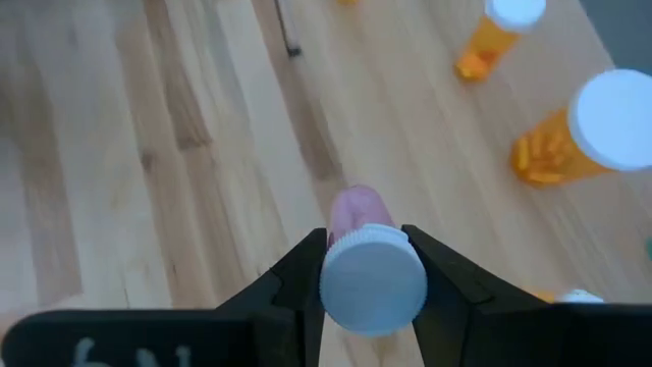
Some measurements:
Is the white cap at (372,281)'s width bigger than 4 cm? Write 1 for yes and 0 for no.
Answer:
0
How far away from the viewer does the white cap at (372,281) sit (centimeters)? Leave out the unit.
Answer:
7.9
